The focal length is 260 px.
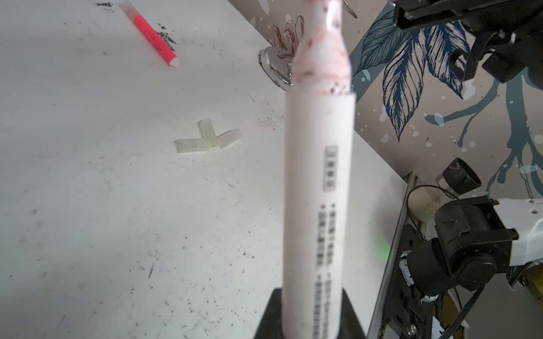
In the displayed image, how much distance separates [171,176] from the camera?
0.304 m

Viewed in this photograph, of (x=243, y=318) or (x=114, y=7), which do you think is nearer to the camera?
(x=243, y=318)

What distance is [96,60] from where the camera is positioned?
34.8 cm

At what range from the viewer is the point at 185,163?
1.056 ft

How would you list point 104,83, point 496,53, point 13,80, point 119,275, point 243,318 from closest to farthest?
point 496,53
point 119,275
point 243,318
point 13,80
point 104,83

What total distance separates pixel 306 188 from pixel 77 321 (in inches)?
8.84

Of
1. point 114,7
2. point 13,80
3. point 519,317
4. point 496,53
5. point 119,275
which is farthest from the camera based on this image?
point 519,317

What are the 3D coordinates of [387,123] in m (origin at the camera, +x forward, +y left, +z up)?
(0.615, -0.294, 0.109)

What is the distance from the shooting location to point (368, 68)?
59.1 centimetres

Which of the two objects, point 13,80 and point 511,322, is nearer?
point 13,80

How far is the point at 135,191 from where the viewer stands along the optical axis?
0.276 meters

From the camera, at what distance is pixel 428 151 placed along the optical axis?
58.3 cm

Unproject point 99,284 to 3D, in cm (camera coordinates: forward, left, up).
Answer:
(22.2, 12.6, -8.0)

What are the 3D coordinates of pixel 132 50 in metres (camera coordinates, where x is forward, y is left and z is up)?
(0.390, 0.192, 0.159)

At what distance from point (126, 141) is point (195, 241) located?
127mm

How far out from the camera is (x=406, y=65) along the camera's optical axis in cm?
53.9

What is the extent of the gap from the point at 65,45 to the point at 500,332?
2.469ft

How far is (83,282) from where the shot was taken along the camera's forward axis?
0.219 m

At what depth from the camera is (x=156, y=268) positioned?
0.806 ft

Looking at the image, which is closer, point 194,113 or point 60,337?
point 60,337

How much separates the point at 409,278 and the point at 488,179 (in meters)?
0.363

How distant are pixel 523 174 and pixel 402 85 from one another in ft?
1.027

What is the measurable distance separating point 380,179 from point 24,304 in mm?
509
